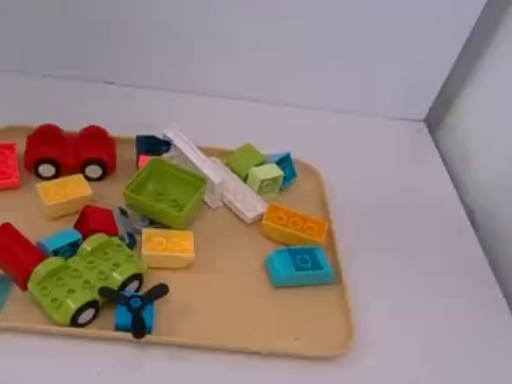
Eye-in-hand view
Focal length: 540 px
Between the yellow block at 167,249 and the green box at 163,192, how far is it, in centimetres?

About 7.9 centimetres

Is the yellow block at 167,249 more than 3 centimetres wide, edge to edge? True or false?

True

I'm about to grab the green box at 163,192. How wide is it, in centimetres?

About 6.9 centimetres

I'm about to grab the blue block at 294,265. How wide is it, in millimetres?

About 40 millimetres

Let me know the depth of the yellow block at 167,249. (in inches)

About 19.6 inches

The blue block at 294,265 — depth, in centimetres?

About 50.8 centimetres

